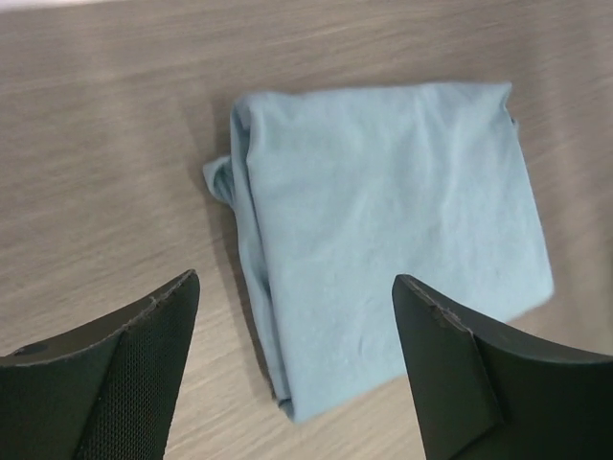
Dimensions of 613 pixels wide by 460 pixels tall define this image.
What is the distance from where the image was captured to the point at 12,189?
0.206 m

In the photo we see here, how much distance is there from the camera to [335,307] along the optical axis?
0.250 meters

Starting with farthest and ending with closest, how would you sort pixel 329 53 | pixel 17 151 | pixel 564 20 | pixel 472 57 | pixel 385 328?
1. pixel 564 20
2. pixel 472 57
3. pixel 329 53
4. pixel 385 328
5. pixel 17 151

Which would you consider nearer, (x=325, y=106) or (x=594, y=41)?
(x=325, y=106)

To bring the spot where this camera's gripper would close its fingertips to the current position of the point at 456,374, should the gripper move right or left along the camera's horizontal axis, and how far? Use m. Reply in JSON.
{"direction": "right", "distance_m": 0.039}

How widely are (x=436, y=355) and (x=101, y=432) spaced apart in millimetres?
82

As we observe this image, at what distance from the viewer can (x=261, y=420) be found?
0.884 ft

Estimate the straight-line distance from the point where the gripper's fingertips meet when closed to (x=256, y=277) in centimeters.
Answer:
9.5

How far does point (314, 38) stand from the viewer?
0.927ft

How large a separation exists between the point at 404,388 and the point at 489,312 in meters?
0.097

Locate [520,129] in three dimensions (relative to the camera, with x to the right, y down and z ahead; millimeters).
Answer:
(219, -105, 383)

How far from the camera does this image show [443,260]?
0.929 feet

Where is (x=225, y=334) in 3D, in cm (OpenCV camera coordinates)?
(-5.6, 7.1, 25.8)

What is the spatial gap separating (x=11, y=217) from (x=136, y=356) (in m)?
0.173

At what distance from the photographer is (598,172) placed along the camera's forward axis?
44.4 cm

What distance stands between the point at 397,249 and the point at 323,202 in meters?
0.068

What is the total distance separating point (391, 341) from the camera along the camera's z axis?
27.0 centimetres

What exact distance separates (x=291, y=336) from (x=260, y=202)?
8.6 centimetres

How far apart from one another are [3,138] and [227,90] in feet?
0.431

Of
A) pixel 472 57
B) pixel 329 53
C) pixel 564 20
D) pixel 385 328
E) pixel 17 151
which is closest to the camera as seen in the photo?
pixel 17 151

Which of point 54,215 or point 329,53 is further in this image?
point 329,53

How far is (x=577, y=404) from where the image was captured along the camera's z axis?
0.179 ft

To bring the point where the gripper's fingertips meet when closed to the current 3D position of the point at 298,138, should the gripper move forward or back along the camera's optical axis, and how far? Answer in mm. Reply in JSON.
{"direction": "forward", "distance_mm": 74}

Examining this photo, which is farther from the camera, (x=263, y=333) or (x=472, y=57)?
(x=472, y=57)

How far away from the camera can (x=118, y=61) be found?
227mm

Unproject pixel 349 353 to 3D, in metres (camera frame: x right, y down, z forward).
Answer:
(0.028, 0.082, 0.256)

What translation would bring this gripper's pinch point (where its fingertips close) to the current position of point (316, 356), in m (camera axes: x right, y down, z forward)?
(0.009, 0.063, 0.096)
